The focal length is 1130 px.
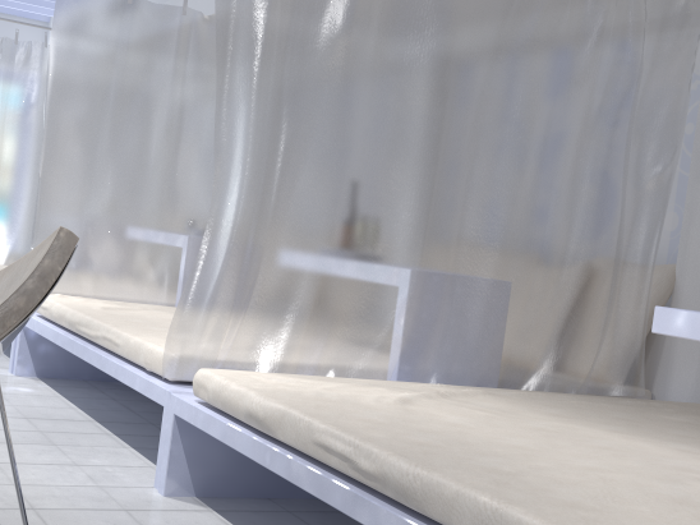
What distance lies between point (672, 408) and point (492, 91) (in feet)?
4.00

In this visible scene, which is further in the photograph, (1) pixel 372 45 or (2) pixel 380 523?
(1) pixel 372 45

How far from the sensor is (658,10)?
4154mm

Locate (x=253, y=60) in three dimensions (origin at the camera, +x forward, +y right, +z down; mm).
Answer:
(3361, -286, -597)

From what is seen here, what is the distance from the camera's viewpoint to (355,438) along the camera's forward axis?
7.81ft

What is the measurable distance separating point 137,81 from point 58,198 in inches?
27.2

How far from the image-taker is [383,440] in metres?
2.39

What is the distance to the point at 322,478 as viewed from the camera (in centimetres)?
244

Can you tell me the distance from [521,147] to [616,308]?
770mm

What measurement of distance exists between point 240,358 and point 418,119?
95 cm

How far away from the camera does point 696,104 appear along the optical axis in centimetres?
468

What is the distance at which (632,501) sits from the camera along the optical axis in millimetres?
2047

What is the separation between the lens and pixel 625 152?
4.03 metres

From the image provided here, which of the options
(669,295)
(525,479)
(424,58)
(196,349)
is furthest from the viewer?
(669,295)

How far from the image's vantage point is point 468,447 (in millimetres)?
2428

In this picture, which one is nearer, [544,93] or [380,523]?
[380,523]

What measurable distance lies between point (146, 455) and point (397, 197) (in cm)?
123

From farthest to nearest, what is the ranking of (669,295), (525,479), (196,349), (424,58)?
(669,295), (424,58), (196,349), (525,479)

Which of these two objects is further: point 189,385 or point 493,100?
point 493,100

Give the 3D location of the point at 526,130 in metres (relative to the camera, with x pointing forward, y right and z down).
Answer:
(3.85, 0.60, -0.44)

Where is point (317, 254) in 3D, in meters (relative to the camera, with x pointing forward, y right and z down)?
(3.52, -0.10, -0.02)

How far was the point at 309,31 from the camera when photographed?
3.48m

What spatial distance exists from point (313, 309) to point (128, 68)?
243 centimetres
